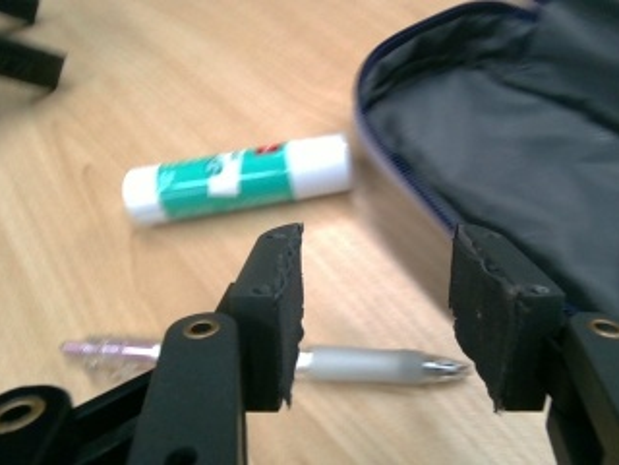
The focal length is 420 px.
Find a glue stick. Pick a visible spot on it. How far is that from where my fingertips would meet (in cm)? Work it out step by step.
Where the fingertips would meet: at (376, 264), depth ≈ 11.2 cm
Glue stick: at (296, 169), depth ≈ 17.7 cm
Forward = object depth - fingertip depth = 17.7 - 11.2 = 6.5 cm
Right of the fingertips ≈ -2.8 cm
Down from the fingertips ≈ -3.5 cm
Total distance = √(forward² + right² + down²) = √(6.5² + (-2.8)² + (-3.5)²) = 7.9 cm
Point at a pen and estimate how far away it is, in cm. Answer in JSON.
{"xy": [117, 357], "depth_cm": 15.9}
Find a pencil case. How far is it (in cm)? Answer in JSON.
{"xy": [542, 111], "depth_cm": 20.4}
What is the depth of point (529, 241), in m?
0.15
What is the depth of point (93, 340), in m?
0.17
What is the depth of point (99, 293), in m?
0.18
